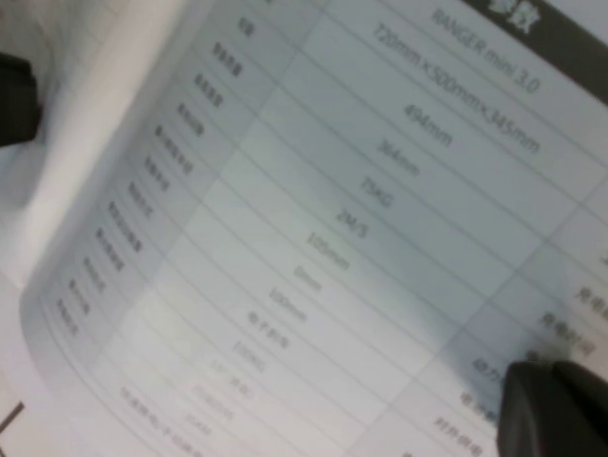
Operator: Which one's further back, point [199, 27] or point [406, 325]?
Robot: point [199, 27]
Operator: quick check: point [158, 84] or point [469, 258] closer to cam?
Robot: point [469, 258]
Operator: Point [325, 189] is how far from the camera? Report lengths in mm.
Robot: 134 millimeters
